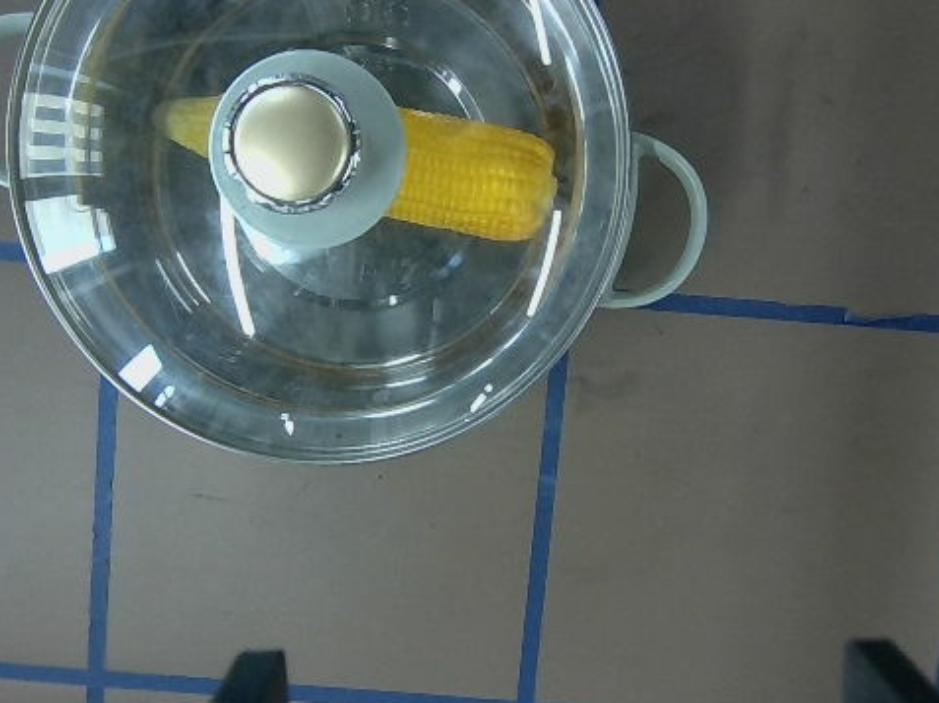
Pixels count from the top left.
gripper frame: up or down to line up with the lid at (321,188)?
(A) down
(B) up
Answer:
B
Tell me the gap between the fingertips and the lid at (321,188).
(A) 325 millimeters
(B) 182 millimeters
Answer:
B
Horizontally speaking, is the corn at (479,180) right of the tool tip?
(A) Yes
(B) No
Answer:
B
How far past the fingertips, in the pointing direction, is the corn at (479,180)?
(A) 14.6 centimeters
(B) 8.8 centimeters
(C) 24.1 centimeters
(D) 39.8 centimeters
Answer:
C
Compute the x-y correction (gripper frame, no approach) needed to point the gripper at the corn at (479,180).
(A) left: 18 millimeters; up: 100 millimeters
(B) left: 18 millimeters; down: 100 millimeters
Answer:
A
